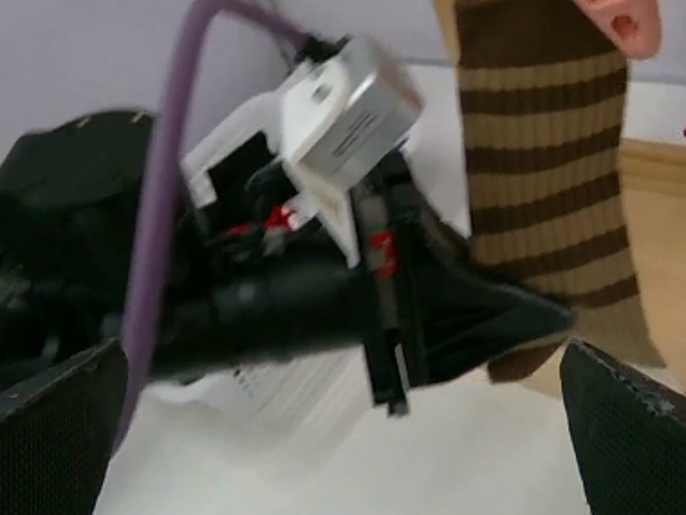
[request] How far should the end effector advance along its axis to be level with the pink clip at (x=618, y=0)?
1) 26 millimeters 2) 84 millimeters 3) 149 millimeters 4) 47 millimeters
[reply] 3
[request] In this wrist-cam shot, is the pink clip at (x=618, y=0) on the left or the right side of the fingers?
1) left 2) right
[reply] 2
